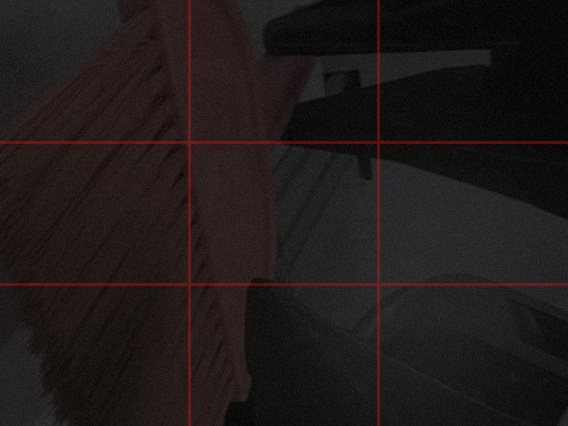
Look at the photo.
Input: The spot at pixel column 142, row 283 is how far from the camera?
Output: About 161 millimeters.
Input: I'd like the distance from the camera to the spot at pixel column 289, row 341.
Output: About 114 millimeters.
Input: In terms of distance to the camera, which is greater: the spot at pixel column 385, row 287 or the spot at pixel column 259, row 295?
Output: The spot at pixel column 385, row 287.
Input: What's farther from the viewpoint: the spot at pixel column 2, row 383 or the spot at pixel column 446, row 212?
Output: The spot at pixel column 446, row 212.
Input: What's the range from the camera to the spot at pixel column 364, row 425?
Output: About 81 millimeters.
